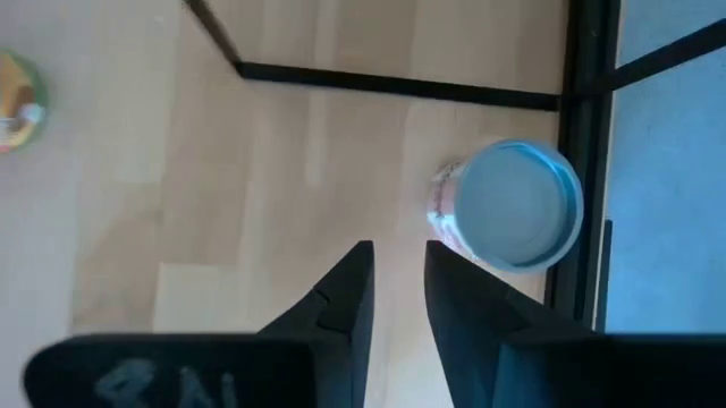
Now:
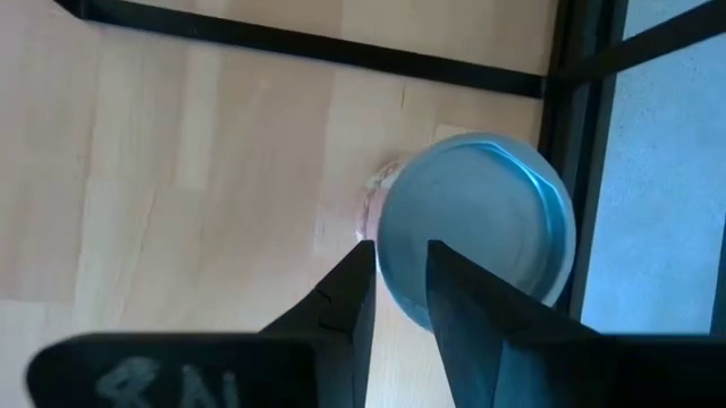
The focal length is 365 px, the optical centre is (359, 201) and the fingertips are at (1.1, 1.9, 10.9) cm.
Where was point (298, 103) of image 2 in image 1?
[384, 125]
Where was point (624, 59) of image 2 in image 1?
[617, 81]
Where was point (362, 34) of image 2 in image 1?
[427, 74]
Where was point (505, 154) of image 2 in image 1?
[534, 152]
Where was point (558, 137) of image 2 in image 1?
[572, 139]
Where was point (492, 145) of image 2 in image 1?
[524, 147]
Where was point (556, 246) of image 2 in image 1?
[569, 219]
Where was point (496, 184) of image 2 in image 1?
[527, 171]
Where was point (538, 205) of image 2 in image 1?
[557, 187]
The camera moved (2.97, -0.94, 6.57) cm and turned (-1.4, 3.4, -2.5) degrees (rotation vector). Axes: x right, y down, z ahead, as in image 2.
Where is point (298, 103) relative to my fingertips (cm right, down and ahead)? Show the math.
Same point in image 1: (384, 125)
Lens distortion: small
With the camera's turn undone = (384, 125) rotated by (1.4, -3.4, 2.5) degrees = (366, 117)
Disparity in x = 366 − 298 = 68 px
Pixels from centre = 366 − 359 = 7 px
Depth = (focal length × move right − pixels from centre × move ahead) ÷ disparity = (365 × 2.97 − 7 × 6.57) ÷ 68 = (1084.05 − 45.99) ÷ 68 = 1038.06 ÷ 68 = 15.3 cm
Right of the camera = (x − centre x) × depth ÷ focal length = (298 − 359) × 15.3 ÷ 365 = -2.6 cm
Down from the camera = (y − centre y) × depth ÷ focal length = (103 − 201) × 15.3 ÷ 365 = -4.1 cm
Offset = (right, down, depth) − fingertips = (-2.6, -4.1, 15.3) − (1.1, 1.9, 10.9) = (-3.7, -6.0, 4.4) cm
Between the fingers? no
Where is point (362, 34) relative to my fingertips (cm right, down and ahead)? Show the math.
Same point in image 1: (427, 74)
Lens distortion: small
With the camera's turn undone = (427, 74) rotated by (1.4, -3.4, 2.5) degrees = (411, 68)
Disparity in x = 411 − 362 = 49 px
Pixels from centre = 411 − 359 = 52 px
Depth = (focal length × move right − pixels from centre × move ahead) ÷ disparity = (365 × 2.97 − 52 × 6.57) ÷ 49 = (1084.05 − 341.64) ÷ 49 = 742.41 ÷ 49 = 15.2 cm
Right of the camera = (x − centre x) × depth ÷ focal length = (362 − 359) × 15.2 ÷ 365 = 0.1 cm
Down from the camera = (y − centre y) × depth ÷ focal length = (34 − 201) × 15.2 ÷ 365 = -7.0 cm
Offset = (right, down, depth) − fingertips = (0.1, -7.0, 15.2) − (1.1, 1.9, 10.9) = (-1.0, -8.9, 4.3) cm
Between the fingers? no
